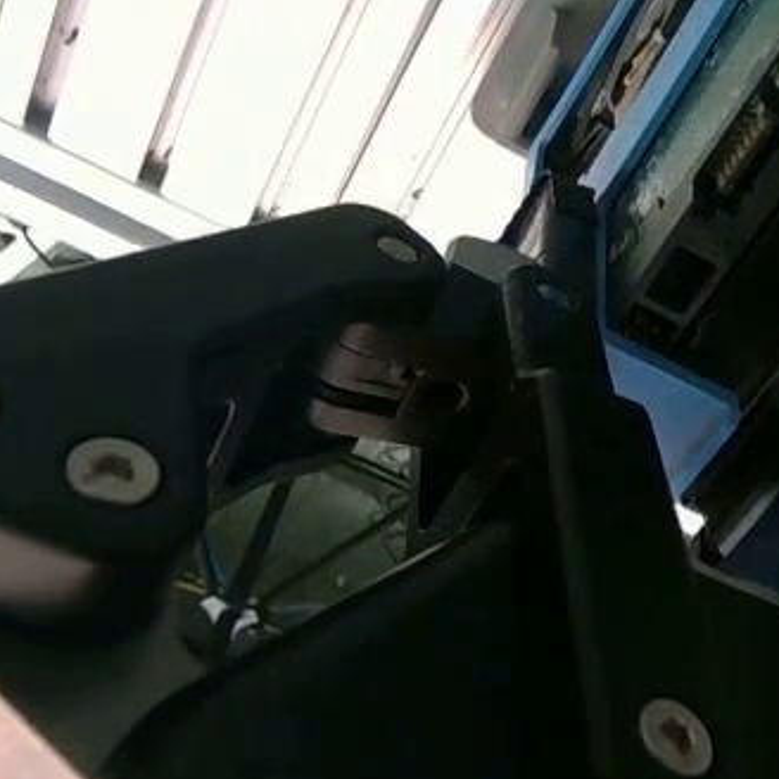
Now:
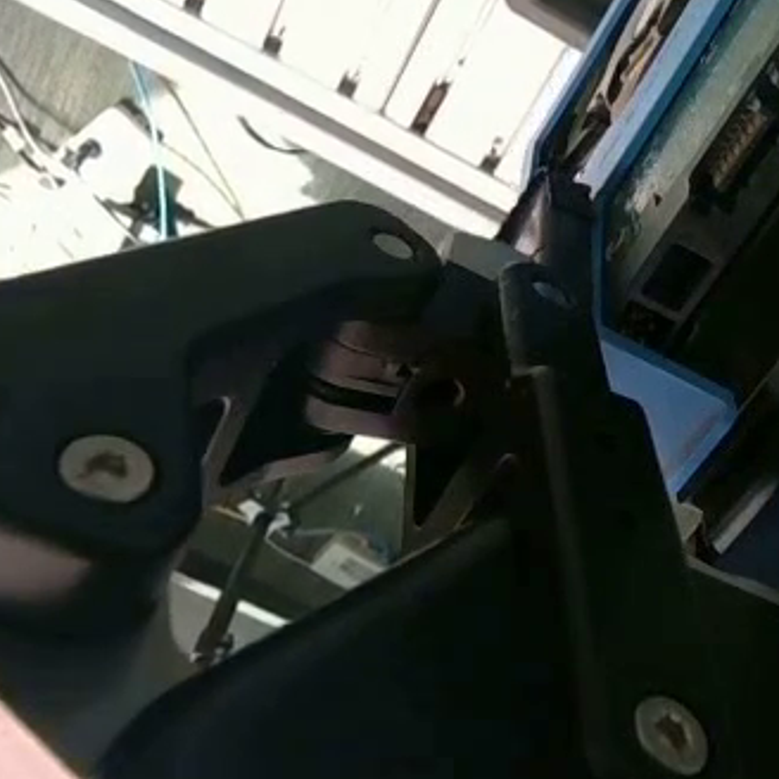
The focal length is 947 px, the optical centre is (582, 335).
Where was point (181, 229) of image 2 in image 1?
hidden
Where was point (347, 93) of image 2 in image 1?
hidden
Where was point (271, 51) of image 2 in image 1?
[151, 181]
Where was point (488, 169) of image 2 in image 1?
hidden
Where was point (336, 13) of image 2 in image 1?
[238, 129]
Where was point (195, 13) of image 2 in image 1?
[44, 128]
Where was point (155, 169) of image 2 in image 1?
hidden
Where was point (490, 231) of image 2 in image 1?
hidden
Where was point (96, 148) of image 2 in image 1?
hidden
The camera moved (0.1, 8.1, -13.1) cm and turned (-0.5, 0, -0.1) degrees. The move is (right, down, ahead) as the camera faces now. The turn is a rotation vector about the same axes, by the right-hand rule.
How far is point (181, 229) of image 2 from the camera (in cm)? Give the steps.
In image 1: hidden, so can't triangulate
Depth: about 144.0 cm
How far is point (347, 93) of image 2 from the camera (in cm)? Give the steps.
In image 1: hidden, so can't triangulate
Depth: about 47.4 cm
